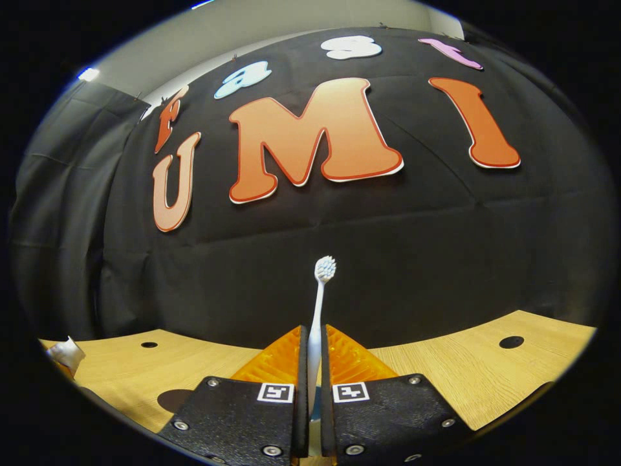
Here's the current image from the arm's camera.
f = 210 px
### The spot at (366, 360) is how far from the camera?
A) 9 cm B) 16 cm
A

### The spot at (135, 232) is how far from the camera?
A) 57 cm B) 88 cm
A

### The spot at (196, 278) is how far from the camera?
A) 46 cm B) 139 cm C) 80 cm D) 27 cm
A

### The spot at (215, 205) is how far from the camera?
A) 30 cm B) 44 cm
B

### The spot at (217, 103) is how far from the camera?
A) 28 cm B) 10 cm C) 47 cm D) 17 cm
C

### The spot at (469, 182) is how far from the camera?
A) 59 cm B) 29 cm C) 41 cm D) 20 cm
B

